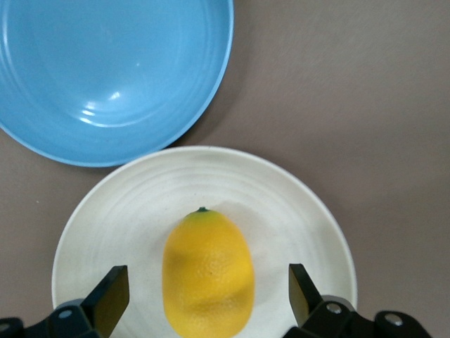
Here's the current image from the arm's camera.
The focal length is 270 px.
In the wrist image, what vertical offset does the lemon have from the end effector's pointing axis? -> I'd say 3 millimetres down.
